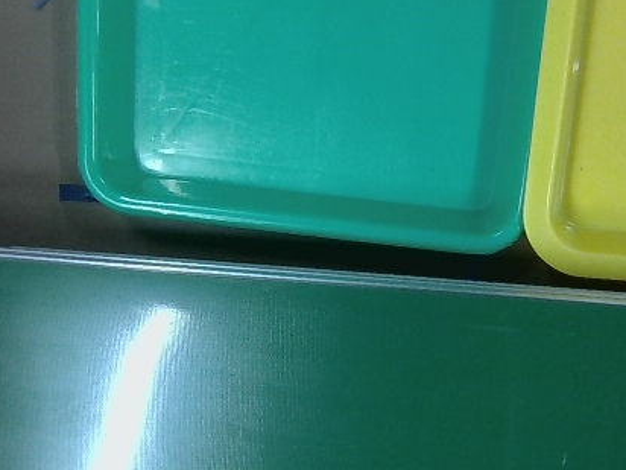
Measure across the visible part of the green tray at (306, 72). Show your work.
Physical size ≈ 24.6 cm
Edge pixels: (79, 95), (535, 95)
Size in pixels = 535 - 79 = 456 px
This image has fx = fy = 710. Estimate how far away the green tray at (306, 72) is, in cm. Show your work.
Distance = focal length · physical size / size in pixels = 710 · 24.6 / 456 = 38.3 cm
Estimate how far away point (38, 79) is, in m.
0.403
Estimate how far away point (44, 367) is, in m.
0.370
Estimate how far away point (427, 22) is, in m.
0.386
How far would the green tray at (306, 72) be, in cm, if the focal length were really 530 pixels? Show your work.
Distance = focal length · physical size / size in pixels = 530 · 24.6 / 456 = 28.6 cm
